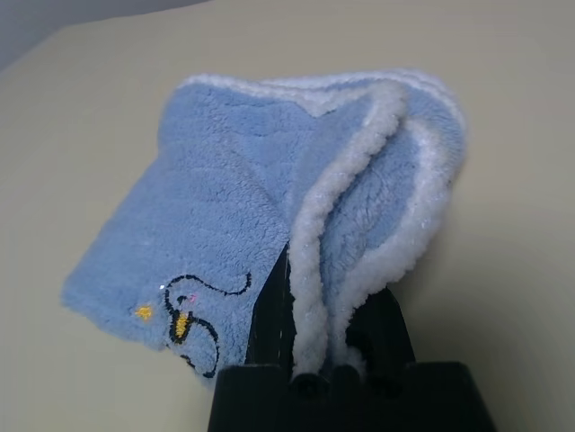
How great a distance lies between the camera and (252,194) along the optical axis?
0.469 feet

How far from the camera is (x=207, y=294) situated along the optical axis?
13.0cm

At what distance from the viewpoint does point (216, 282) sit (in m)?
0.132

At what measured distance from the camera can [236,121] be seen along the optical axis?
0.169 m

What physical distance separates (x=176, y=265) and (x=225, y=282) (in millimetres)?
24

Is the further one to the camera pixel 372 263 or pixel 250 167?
pixel 250 167

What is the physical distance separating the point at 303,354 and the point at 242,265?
0.057 m

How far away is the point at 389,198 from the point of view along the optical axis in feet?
0.354

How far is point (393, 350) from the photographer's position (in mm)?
77

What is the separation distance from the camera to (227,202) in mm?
145

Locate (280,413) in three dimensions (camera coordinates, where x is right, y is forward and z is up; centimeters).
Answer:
(0.0, 6.2, -3.4)

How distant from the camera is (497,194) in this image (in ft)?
0.550

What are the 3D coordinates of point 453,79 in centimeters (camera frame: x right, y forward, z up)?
(10.7, 22.3, 8.7)

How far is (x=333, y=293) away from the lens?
0.090 meters

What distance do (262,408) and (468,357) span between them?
9.8 centimetres

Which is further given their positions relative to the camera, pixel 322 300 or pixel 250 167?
pixel 250 167

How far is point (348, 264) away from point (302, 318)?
0.021 metres

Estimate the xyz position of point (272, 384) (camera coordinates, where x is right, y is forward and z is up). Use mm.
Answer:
(-2, 66, -31)

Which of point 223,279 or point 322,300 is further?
point 223,279

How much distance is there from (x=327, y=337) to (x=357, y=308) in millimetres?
10
